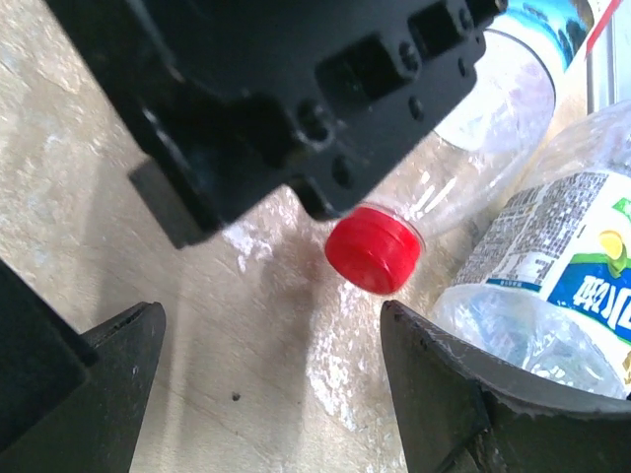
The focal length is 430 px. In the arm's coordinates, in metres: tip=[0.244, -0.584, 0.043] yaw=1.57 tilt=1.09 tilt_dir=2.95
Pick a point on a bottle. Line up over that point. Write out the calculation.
Bottle: pixel (557, 296)
Going straight down, the gripper lands at: (254, 312)
Error right in the image ~ 0.092 m
Error up in the image ~ 0.005 m
Image right, in the arm's axes = (cos(yaw), sin(yaw)) = (cos(1.57), sin(1.57)) = (0.001, 1.000)
Image up, in the arm's axes = (-sin(yaw), cos(yaw)) = (-1.000, 0.001)
Move = error right * image right + error up * image up = 0.092 * (0.001, 1.000) + 0.005 * (-1.000, 0.001) = (-0.005, 0.092) m
New position = tip + move = (0.244, -0.584) + (-0.005, 0.092) = (0.239, -0.492) m
Length of the move = sqrt((-0.005)**2 + 0.092**2) = 0.092 m
Lined up before moving (within 0.02 m)? 0.092 >= 0.02, so no
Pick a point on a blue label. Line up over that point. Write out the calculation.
Blue label: pixel (624, 300)
Going straight down, the gripper lands at: (254, 312)
Error right in the image ~ 0.122 m
Error up in the image ~ 0.004 m
Image right, in the arm's axes = (cos(yaw), sin(yaw)) = (cos(1.57), sin(1.57)) = (0.001, 1.000)
Image up, in the arm's axes = (-sin(yaw), cos(yaw)) = (-1.000, 0.001)
Move = error right * image right + error up * image up = 0.122 * (0.001, 1.000) + 0.004 * (-1.000, 0.001) = (-0.004, 0.122) m
New position = tip + move = (0.244, -0.584) + (-0.004, 0.122) = (0.240, -0.462) m
Length of the move = sqrt((-0.004)**2 + 0.122**2) = 0.122 m
Lined up before moving (within 0.02 m)? 0.122 >= 0.02, so no
